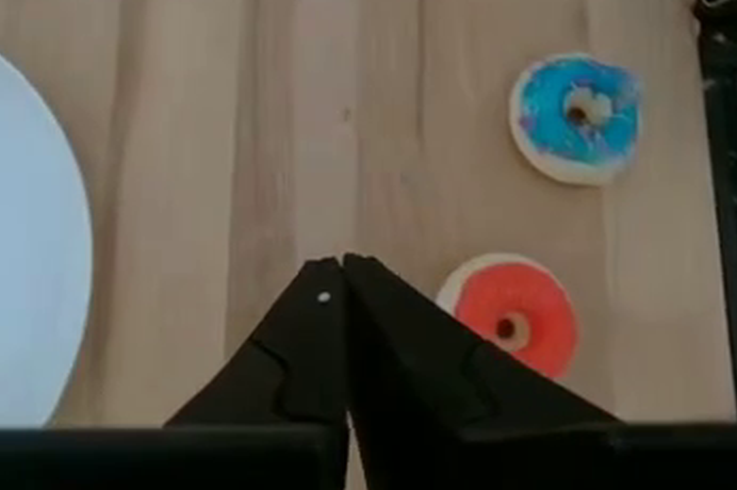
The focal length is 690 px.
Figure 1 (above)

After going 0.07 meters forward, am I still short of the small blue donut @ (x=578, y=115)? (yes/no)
yes
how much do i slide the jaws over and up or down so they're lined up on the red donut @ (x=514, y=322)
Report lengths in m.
0.077 meters right and 0.086 meters down
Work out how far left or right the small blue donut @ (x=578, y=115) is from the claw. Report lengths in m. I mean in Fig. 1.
0.104 meters right
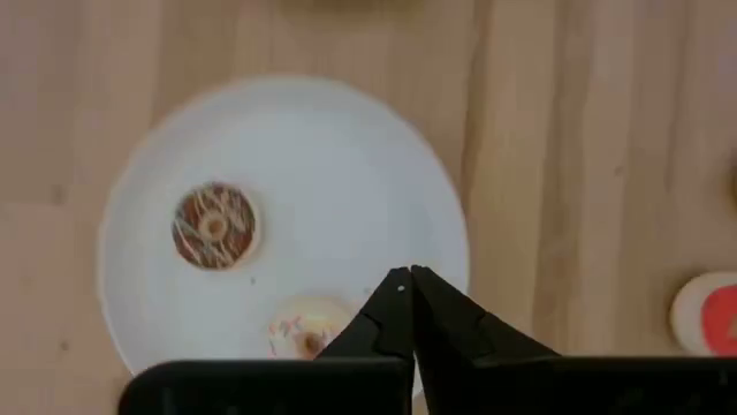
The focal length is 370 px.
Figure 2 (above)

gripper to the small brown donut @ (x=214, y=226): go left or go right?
left
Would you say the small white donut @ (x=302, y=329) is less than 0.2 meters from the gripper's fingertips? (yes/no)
yes
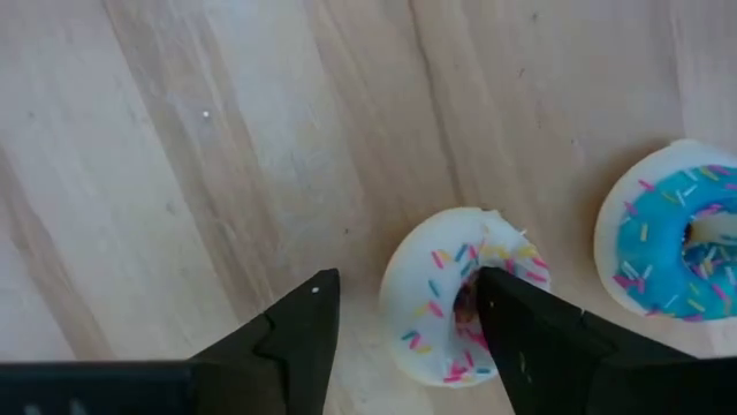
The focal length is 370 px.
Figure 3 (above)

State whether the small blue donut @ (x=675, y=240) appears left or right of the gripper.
right
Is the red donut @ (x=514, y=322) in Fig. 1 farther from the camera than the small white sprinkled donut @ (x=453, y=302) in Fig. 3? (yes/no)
yes
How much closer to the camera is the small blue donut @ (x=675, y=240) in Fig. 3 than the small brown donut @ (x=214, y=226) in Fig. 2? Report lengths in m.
0.108 meters
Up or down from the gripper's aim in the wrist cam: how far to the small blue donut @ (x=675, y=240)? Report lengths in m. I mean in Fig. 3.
0.017 meters up
